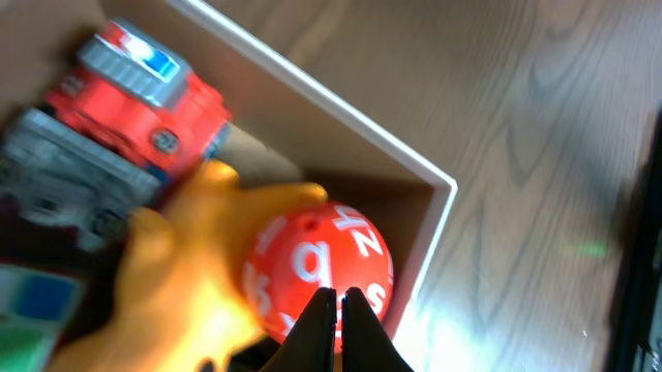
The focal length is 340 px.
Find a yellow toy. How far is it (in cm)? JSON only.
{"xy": [182, 323], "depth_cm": 13.0}
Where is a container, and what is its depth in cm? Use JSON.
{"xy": [338, 150], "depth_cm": 17.9}
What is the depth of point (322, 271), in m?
0.123
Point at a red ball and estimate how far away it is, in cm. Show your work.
Pixel: (321, 246)
Opposite edges: (261, 320), (376, 230)
Apparent size = √((376 − 261)² + (320 − 230)²) = 146 px
True size ≈ 5.7 cm
Depth = focal length × true size ÷ apparent size = 340 × 5.7 ÷ 146 = 13.3 cm
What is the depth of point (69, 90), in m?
0.138
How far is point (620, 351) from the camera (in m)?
0.324
